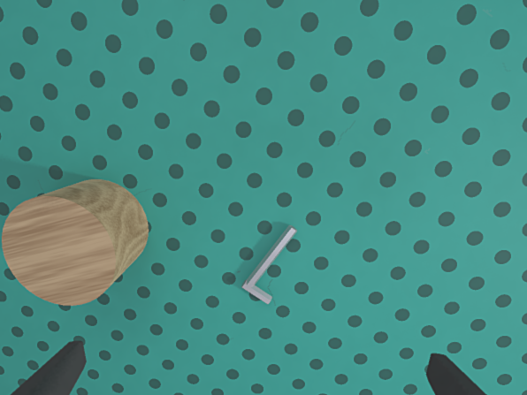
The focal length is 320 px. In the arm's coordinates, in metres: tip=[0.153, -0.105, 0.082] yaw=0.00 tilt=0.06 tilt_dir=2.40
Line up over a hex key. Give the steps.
Hex key: pixel (266, 264)
Spot straight below the gripper: (263, 230)
Gap right in the picture ≈ 0.003 m
Gap up in the picture ≈ -0.020 m
Picture right, in the arm's axes = (cos(yaw), sin(yaw)) = (cos(0.00), sin(0.00)) = (1.000, 0.000)
Picture up, in the arm's axes = (-sin(yaw), cos(yaw)) = (0.000, 1.000)
Move = gap right × picture right + gap up × picture up = 0.003 × (1.000, 0.000) + (-0.020) × (0.000, 1.000) = (0.003, -0.020) m
New position = tip + move = (0.153, -0.105) + (0.003, -0.020) = (0.156, -0.125) m
Length of the move = √(0.003² + (-0.020)²) = 0.02022 m
Already lined up (within 0.02 m)? 0.02022 ≥ 0.02, so no
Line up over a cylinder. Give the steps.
Cylinder: pixel (74, 240)
Spot straight below the gripper: (263, 230)
Gap right in the picture ≈ -0.089 m
Gap up in the picture ≈ 0.006 m (as if seen from straight overhead; perspective puts the point's pixel below the landing spot)
Picture right, in the arm's axes = (cos(yaw), sin(yaw)) = (cos(0.00), sin(0.00)) = (1.000, 0.000)
Picture up, in the arm's axes = (-sin(yaw), cos(yaw)) = (0.000, 1.000)
Move = gap right × picture right + gap up × picture up = -0.089 × (1.000, 0.000) + 0.006 × (0.000, 1.000) = (-0.089, 0.006) m
New position = tip + move = (0.153, -0.105) + (-0.089, 0.006) = (0.064, -0.099) m
Length of the move = √((-0.089)² + 0.006²) = 0.089 m
Already lined up (within 0.02 m)? 0.089 ≥ 0.02, so no
